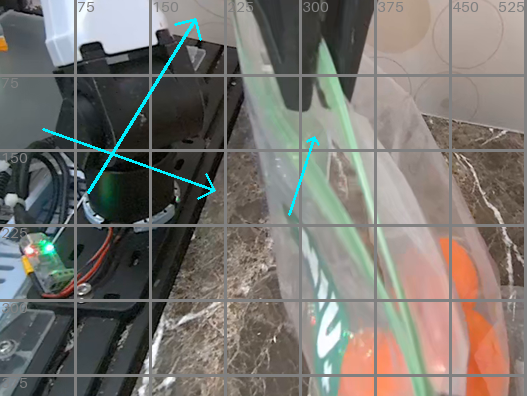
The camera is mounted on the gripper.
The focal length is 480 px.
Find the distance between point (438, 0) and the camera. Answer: Approx. 59.7 cm.
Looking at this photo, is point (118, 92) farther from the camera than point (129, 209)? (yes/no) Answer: No.
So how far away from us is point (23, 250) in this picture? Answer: Approx. 41.6 cm.
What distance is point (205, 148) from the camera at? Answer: Approx. 54.2 cm.
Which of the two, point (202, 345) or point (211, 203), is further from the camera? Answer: Point (211, 203).
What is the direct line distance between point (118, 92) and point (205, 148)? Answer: Approx. 19.1 cm.
